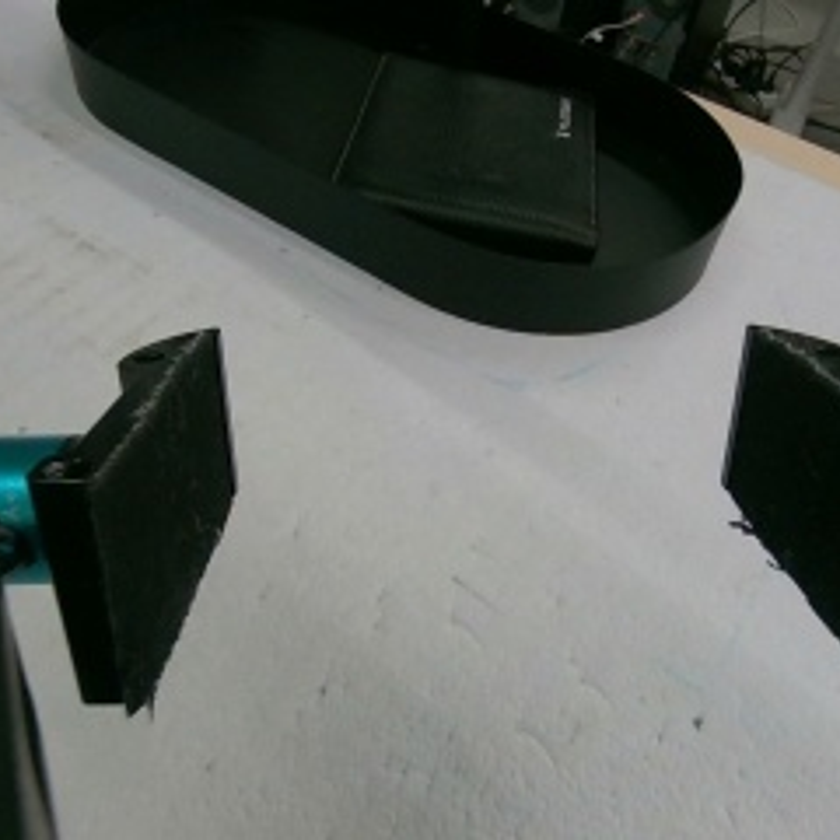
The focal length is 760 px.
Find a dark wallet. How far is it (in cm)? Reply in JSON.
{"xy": [467, 152], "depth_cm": 29.2}
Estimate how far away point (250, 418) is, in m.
0.220
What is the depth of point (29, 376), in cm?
22.2
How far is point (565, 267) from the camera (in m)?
0.233
